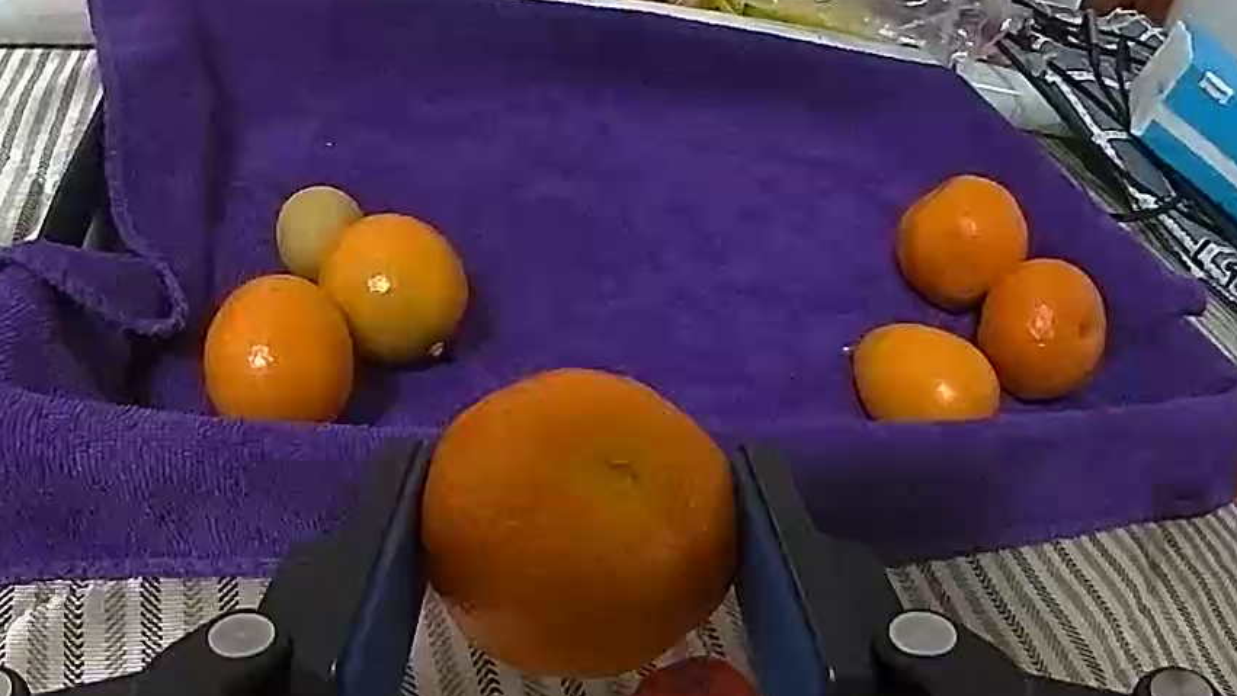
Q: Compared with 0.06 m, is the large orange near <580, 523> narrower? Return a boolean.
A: True
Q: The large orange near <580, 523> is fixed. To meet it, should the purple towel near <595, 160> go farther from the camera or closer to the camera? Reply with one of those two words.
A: Closer.
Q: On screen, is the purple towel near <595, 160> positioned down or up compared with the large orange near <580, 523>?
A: Up.
